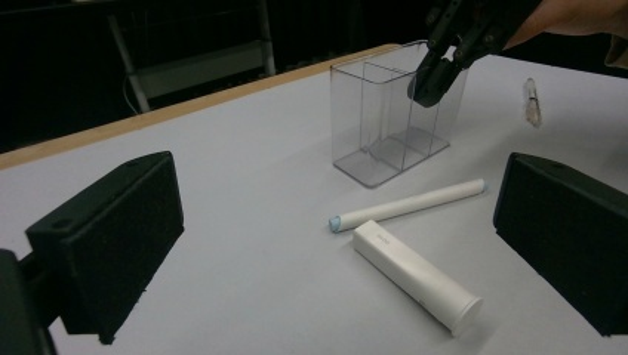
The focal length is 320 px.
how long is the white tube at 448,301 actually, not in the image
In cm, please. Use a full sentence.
The actual length of the white tube at 448,301 is close to 9.0 cm.
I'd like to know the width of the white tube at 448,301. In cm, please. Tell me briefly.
For the white tube at 448,301, the width is 2.3 cm.
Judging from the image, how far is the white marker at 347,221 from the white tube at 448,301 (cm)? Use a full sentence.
Taking depth into account, the white marker at 347,221 and the white tube at 448,301 are 9.6 cm apart.
